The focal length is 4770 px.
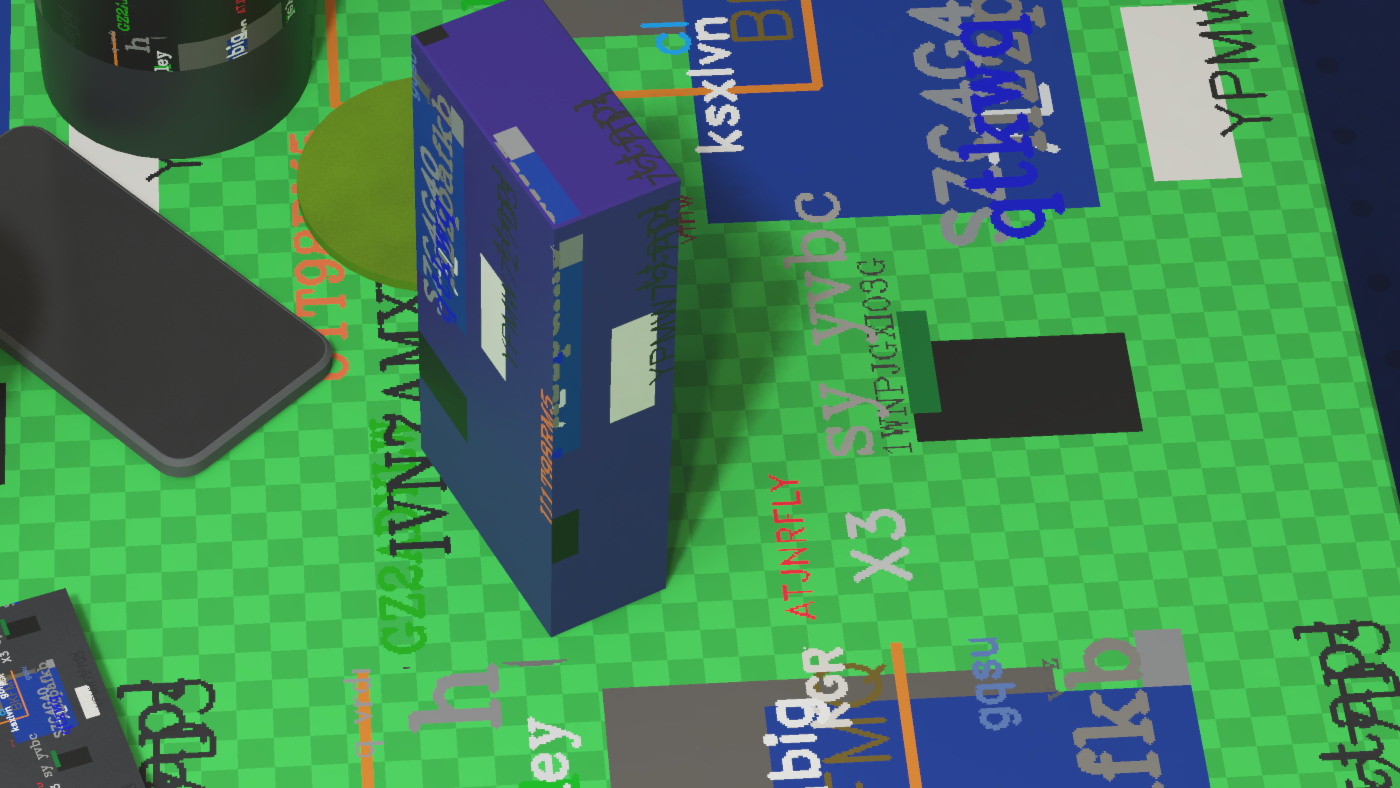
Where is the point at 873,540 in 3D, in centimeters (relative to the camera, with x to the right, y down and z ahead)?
(5.2, 4.4, 143.6)

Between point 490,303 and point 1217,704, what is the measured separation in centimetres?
24.7

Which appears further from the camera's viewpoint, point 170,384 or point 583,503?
point 170,384

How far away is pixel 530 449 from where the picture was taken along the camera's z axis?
136.0 cm

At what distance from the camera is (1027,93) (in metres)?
1.561

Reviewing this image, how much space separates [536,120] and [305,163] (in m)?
0.241

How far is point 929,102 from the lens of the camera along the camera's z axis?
5.108 feet

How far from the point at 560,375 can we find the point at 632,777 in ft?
0.427

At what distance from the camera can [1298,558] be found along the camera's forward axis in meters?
1.437

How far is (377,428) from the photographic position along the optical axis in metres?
1.460

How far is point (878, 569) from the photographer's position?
4.689 feet

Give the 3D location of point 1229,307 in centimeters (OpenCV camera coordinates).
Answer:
(16.7, -2.7, 150.2)

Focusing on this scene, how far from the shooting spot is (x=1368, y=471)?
4.789ft

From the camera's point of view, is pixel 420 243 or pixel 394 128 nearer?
pixel 420 243

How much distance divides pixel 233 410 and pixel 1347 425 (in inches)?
13.47

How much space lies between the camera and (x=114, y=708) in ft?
4.552
